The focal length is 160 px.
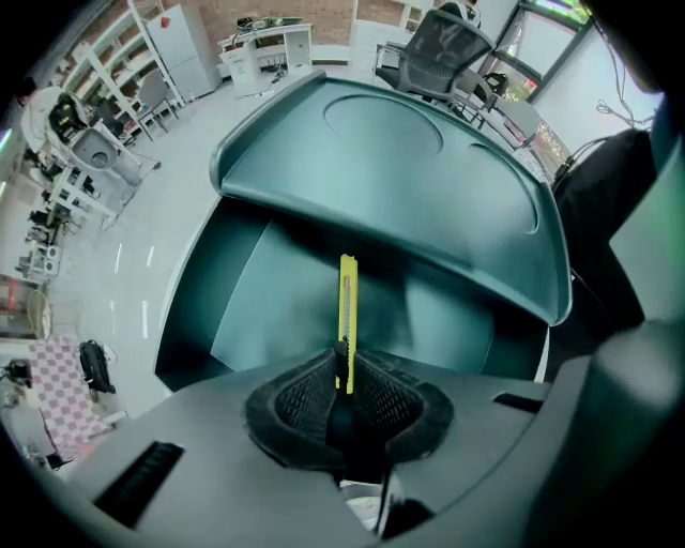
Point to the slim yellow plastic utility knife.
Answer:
[347, 305]

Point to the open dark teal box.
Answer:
(257, 311)

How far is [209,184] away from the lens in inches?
57.17
